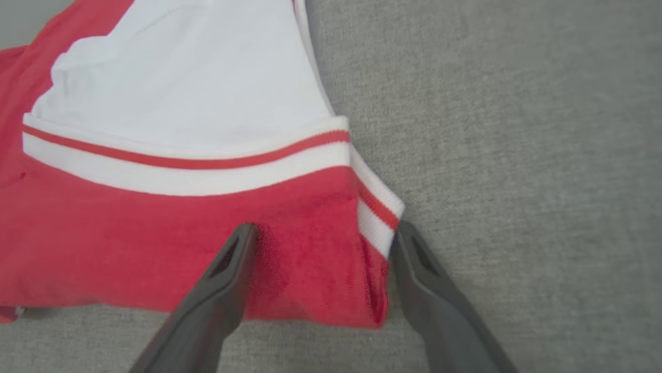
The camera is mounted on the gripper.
Guess how far the red garment located at (90, 237) is from the lens. [cm] Just the number. -> 11.9
Between the point at (193, 95) and the point at (55, 57), which is further from where the shot was taken? -> point at (55, 57)
I'm checking: the point at (168, 212) further than 5.6 cm from the camera? -> yes
the depth at the point at (606, 30)? [cm] Just the number. -> 8.8
Say which is nearer to the lens: the point at (49, 307) or the point at (165, 200). -> point at (165, 200)
